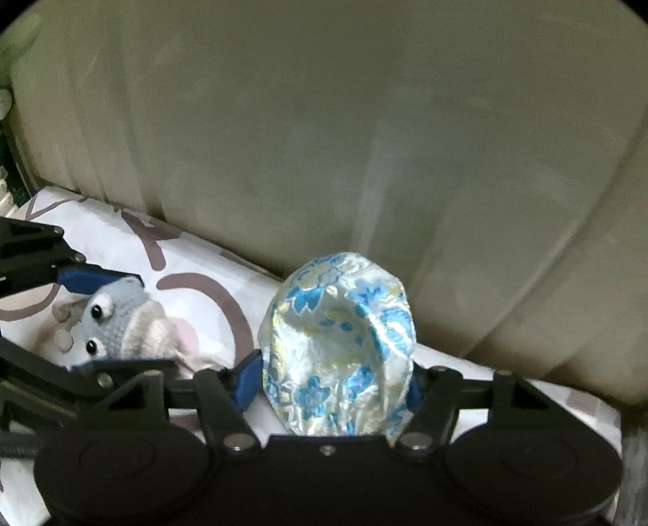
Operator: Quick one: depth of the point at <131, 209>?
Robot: 219 mm
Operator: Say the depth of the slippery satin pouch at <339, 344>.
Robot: 111 mm
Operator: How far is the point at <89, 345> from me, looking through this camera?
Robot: 109 mm
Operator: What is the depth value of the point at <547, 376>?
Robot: 172 mm
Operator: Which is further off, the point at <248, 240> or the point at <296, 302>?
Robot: the point at <248, 240>
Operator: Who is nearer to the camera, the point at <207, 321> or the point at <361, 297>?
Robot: the point at <361, 297>
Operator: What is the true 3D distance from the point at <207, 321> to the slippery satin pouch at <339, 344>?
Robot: 99 mm
